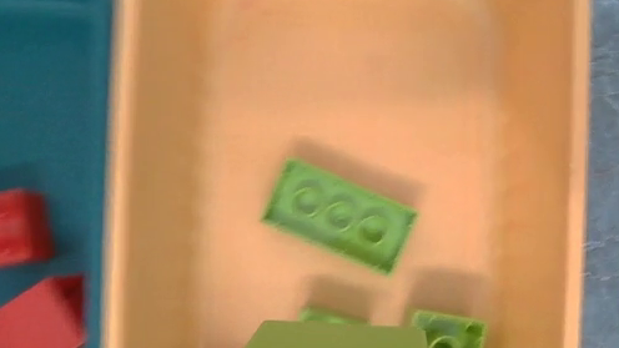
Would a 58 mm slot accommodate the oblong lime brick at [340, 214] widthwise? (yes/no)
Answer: yes
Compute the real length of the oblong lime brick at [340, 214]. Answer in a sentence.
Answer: It's 63 mm long.
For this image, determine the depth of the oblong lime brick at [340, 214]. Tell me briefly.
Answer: Close to 219 mm.
